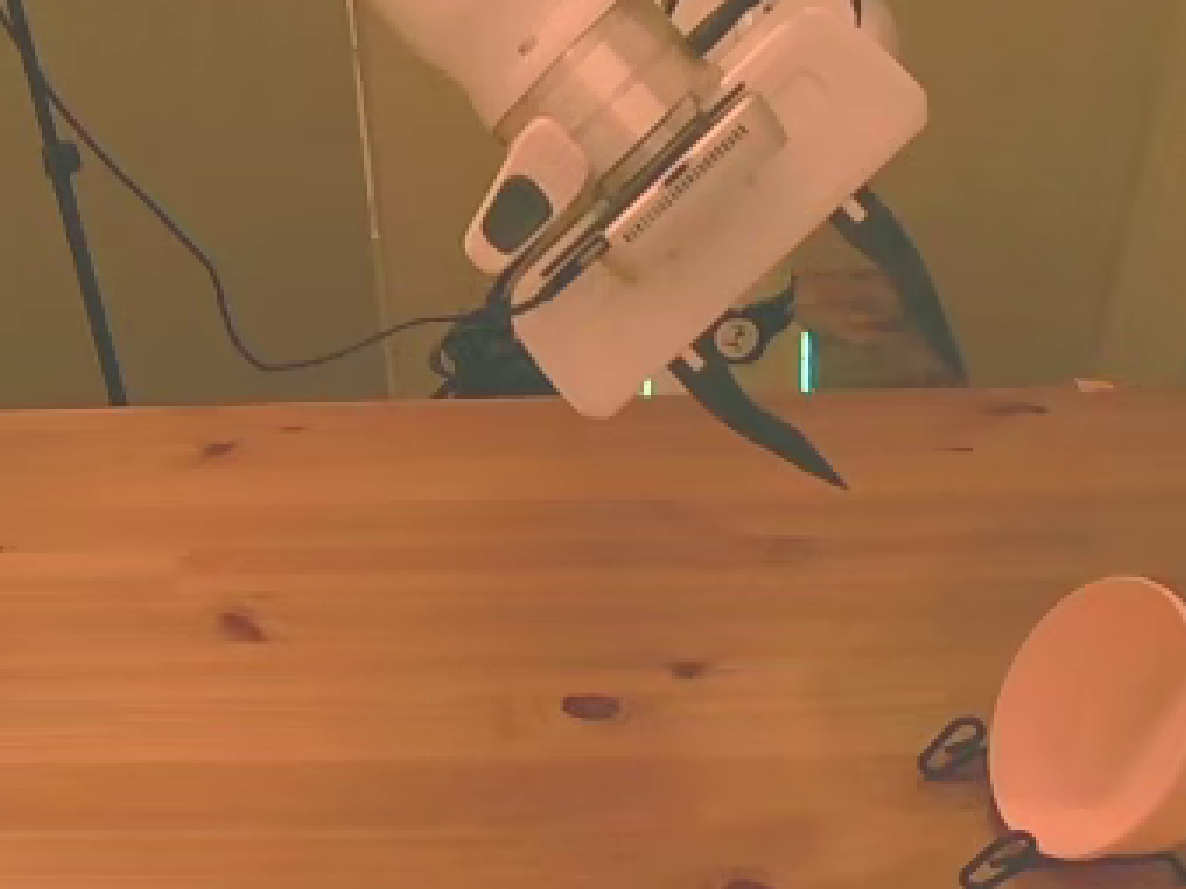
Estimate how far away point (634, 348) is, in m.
0.603
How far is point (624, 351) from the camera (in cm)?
60.3
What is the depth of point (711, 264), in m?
0.592
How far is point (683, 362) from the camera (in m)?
0.611
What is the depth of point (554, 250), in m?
0.583
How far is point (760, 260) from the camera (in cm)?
59.1
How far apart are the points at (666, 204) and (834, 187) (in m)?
0.070
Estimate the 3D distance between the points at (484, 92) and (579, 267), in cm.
8.2
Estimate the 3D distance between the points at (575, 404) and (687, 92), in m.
0.140
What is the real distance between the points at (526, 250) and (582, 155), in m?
0.046
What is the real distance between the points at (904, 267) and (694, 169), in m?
0.101
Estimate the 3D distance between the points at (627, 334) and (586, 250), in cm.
4.1
